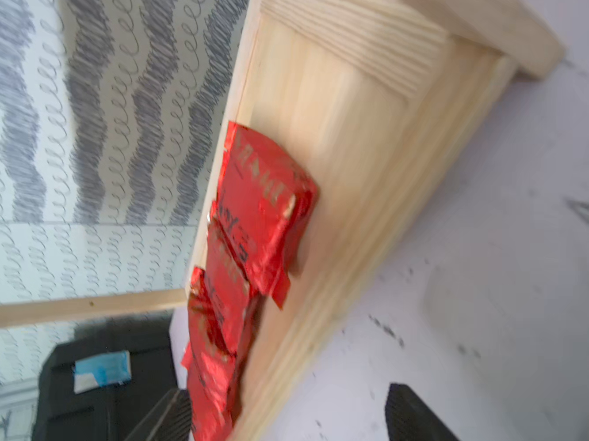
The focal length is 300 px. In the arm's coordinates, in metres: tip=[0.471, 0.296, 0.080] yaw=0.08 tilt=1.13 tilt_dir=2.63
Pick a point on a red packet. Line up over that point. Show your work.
Red packet: pixel (232, 293)
Spot straight below the gripper: (409, 369)
Error right in the picture ≈ -0.080 m
Error up in the picture ≈ 0.023 m
Picture right, in the arm's axes = (cos(yaw), sin(yaw)) = (cos(0.08), sin(0.08)) = (0.997, 0.080)
Picture up, in the arm's axes = (-sin(yaw), cos(yaw)) = (-0.080, 0.997)
Move = error right * picture right + error up * picture up = -0.080 * (0.997, 0.080) + 0.023 * (-0.080, 0.997) = (-0.082, 0.017) m
Target = tip + move = (0.471, 0.296) + (-0.082, 0.017) = (0.389, 0.313) m
Distance to move = sqrt((-0.082)^2 + 0.017^2) = 0.084 m
Already lined up (within 0.02 m)? 0.084 >= 0.02, so no
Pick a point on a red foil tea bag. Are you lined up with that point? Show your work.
Red foil tea bag: pixel (267, 192)
Spot straight below the gripper: (409, 369)
Error right in the picture ≈ -0.035 m
Error up in the picture ≈ 0.071 m
Picture right, in the arm's axes = (cos(yaw), sin(yaw)) = (cos(0.08), sin(0.08)) = (0.997, 0.080)
Picture up, in the arm's axes = (-sin(yaw), cos(yaw)) = (-0.080, 0.997)
Move = error right * picture right + error up * picture up = -0.035 * (0.997, 0.080) + 0.071 * (-0.080, 0.997) = (-0.041, 0.068) m
Target = tip + move = (0.471, 0.296) + (-0.041, 0.068) = (0.430, 0.364) m
Distance to move = sqrt((-0.041)^2 + 0.068^2) = 0.079 m
Lined up (within 0.02 m)? 0.079 >= 0.02, so no
